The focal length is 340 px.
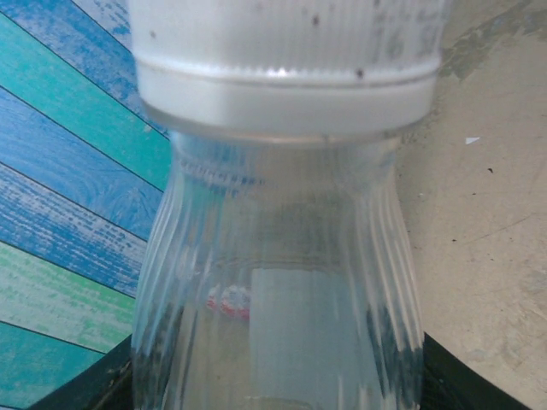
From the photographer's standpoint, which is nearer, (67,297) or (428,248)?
(428,248)

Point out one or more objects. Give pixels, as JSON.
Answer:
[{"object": "nearly plain bottle", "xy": [273, 282]}]

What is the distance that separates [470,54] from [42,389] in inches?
29.42

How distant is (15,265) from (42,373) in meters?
0.163

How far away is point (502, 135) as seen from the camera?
327 mm

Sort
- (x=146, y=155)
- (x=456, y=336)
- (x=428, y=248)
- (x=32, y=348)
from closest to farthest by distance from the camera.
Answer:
(x=456, y=336)
(x=428, y=248)
(x=32, y=348)
(x=146, y=155)

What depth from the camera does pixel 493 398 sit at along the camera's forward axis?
5.2cm

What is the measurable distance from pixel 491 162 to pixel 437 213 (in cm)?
7.0

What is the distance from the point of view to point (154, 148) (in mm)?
625

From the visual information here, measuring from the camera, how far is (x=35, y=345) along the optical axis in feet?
1.572

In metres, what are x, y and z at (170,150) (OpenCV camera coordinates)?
(-0.203, -0.106, 0.648)

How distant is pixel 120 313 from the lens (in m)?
0.560

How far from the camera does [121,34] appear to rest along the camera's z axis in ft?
1.968

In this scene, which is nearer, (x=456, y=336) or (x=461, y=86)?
(x=456, y=336)

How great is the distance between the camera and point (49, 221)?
0.504m

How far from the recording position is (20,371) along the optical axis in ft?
1.528

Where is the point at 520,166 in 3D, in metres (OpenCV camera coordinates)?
(0.222, -0.035, 0.298)

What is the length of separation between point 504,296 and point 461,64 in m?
0.304
